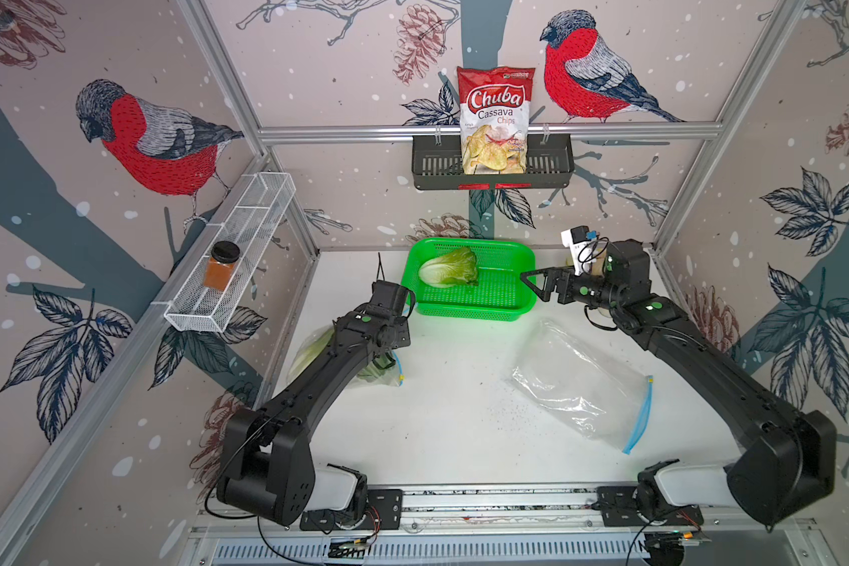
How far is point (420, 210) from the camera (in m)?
1.191
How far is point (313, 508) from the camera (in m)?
0.535
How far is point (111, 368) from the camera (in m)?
0.559
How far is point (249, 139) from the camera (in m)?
0.937
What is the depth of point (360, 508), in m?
0.669
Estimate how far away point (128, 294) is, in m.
0.657
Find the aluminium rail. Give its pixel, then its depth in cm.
(438, 508), 76.1 cm
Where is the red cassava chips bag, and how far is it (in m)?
(494, 104), 0.868 m
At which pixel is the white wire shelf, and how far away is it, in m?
(250, 217), 0.879 m
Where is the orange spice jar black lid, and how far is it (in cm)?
(219, 267), 67.4 cm
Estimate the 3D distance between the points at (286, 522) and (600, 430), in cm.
64.8
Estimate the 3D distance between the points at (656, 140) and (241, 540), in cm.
135.9
